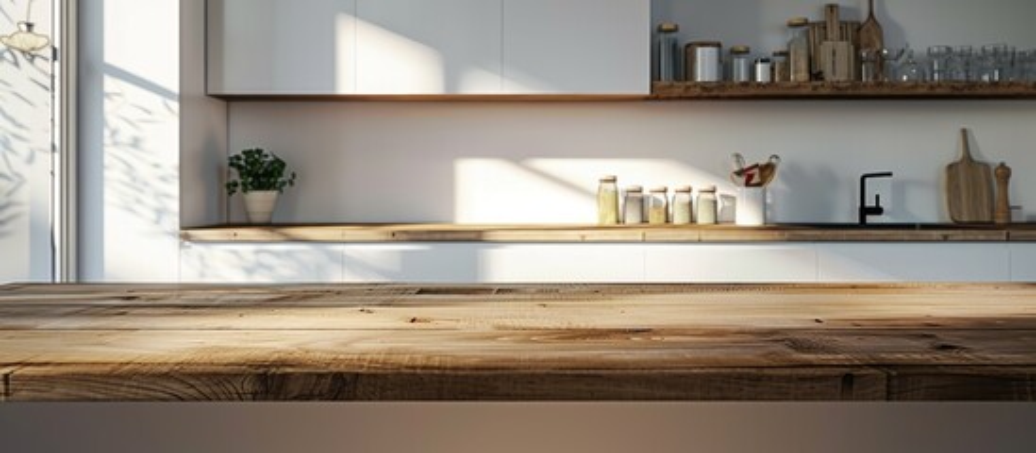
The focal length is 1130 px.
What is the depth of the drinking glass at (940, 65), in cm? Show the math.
Edges: (940, 45), (940, 81)
Physical span ≈ 13.2 cm
Span in pixels = 81 - 45 = 36 px
Depth = focal length * physical span / span in pixels = 1130 * 13.2 / 36 = 414.3 cm
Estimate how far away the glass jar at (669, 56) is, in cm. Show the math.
Edges: (668, 22), (668, 82)
Physical span ≈ 21.7 cm
Span in pixels = 82 - 22 = 60 px
Depth = focal length * physical span / span in pixels = 1130 * 21.7 / 60 = 408.7 cm
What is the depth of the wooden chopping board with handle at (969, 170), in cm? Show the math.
Edges: (965, 127), (965, 223)
Physical span ≈ 35.5 cm
Span in pixels = 223 - 127 = 96 px
Depth = focal length * physical span / span in pixels = 1130 * 35.5 / 96 = 417.9 cm
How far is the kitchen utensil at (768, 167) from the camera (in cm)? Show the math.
Edges: (774, 154), (763, 185)
Physical span ≈ 12.0 cm
Span in pixels = sqrt((774 - 763)^2 + (185 - 154)^2) = 33 px
Depth = focal length * physical span / span in pixels = 1130 * 12.0 / 33 = 410.9 cm
